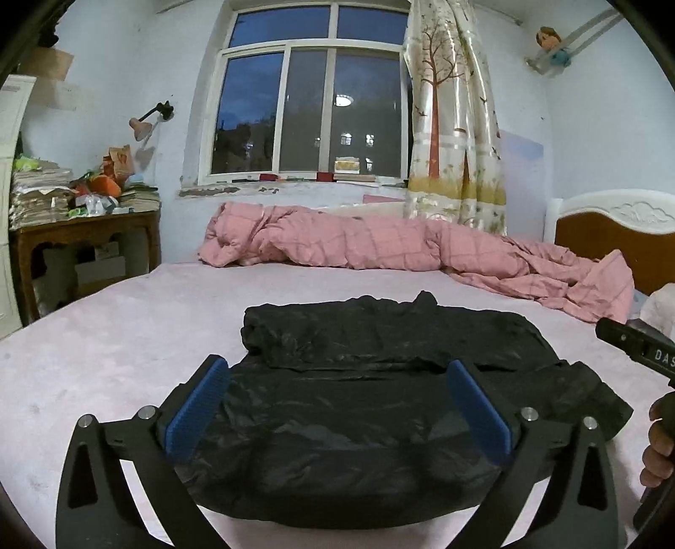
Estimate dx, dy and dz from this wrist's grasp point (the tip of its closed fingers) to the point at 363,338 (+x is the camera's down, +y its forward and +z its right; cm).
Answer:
(5.4, 27.5, 4.4)

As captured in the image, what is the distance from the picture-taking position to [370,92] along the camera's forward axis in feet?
4.091

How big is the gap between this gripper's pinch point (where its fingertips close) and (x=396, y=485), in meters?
0.115

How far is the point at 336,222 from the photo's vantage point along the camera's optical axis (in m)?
0.994

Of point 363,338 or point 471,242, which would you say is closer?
point 363,338

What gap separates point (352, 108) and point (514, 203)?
3.658 ft

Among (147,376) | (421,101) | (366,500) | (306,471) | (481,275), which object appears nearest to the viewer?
(366,500)

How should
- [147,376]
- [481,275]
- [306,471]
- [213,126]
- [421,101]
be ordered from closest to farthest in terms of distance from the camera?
[306,471] < [147,376] < [481,275] < [421,101] < [213,126]

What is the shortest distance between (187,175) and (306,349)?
1.419m

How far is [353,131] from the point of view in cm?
131.1

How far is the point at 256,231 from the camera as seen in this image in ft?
2.938

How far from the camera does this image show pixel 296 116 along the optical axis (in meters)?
1.286

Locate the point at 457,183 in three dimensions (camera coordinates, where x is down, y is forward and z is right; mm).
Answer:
(-460, 1059, 567)

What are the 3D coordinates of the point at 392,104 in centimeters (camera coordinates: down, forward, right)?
(-106.5, 126.2, 33.6)

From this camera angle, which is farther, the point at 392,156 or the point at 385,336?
the point at 392,156

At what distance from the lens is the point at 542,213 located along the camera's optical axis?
4.028ft

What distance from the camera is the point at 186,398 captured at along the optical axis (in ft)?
0.236

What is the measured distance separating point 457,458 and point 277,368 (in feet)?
0.763

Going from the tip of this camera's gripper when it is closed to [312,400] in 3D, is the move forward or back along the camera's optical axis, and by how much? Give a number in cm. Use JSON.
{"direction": "forward", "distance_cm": 10.0}

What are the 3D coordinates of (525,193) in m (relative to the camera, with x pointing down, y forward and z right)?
(-0.542, 1.207, 1.163)

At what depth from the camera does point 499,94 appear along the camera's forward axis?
3.424 ft

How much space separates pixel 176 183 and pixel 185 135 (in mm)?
297

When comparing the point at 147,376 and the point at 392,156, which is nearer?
the point at 147,376

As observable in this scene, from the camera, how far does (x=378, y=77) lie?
1.219m

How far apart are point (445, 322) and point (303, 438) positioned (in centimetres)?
37.6

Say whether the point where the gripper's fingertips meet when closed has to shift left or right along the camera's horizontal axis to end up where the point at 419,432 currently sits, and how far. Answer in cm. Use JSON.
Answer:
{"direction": "right", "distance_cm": 7.0}

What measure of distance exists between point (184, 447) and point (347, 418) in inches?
6.75
